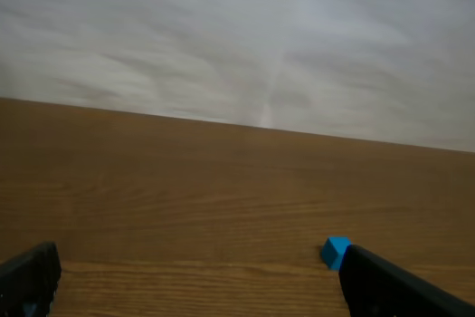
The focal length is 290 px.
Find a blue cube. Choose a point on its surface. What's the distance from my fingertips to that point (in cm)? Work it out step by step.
Where the fingertips would meet: at (197, 263), depth ≈ 9.6 cm
Blue cube: at (336, 244), depth ≈ 34.5 cm
Forward = object depth − fingertip depth = 34.5 − 9.6 = 24.9 cm
Right of the fingertips ≈ 16.5 cm
Down from the fingertips ≈ 7.1 cm
Distance = √(forward² + right² + down²) = √(24.9² + 16.5² + 7.1²) = 30.7 cm
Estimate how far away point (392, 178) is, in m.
0.578
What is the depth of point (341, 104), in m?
0.678
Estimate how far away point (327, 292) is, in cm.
31.3
